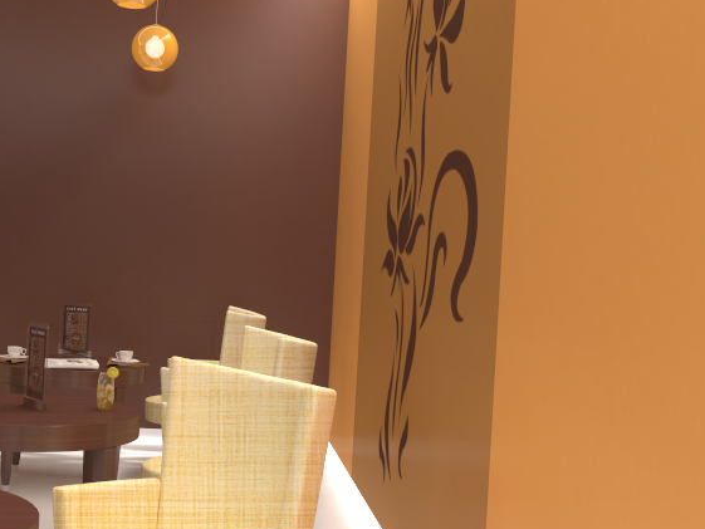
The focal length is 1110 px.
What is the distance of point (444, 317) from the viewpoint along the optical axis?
13.2 feet

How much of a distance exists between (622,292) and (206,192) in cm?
568

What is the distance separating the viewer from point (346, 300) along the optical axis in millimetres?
7055

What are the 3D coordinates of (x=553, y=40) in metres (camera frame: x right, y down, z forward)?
(0.51, -0.57, 2.87)

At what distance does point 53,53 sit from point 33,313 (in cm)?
179

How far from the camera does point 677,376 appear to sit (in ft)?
6.55

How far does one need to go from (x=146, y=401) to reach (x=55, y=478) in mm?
670

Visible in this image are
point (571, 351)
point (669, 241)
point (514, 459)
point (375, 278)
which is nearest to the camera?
point (669, 241)

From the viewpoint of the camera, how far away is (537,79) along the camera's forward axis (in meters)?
2.99

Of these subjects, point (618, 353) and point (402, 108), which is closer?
point (618, 353)

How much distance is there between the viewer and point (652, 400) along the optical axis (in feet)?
6.90

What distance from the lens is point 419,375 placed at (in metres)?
4.44

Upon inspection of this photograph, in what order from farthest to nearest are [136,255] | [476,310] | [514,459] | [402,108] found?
[136,255] → [402,108] → [476,310] → [514,459]

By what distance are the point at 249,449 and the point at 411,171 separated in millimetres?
2127

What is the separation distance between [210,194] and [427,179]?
3.49 meters

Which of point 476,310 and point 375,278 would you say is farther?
point 375,278

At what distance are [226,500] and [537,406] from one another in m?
0.89

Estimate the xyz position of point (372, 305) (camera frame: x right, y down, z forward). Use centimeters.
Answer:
(10, 22, 585)

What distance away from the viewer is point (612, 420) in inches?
90.6

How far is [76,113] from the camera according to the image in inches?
297

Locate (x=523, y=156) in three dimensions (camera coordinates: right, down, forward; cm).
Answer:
(47, -30, 309)

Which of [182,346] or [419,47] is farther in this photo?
[182,346]

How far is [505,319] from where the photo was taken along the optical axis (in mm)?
3172
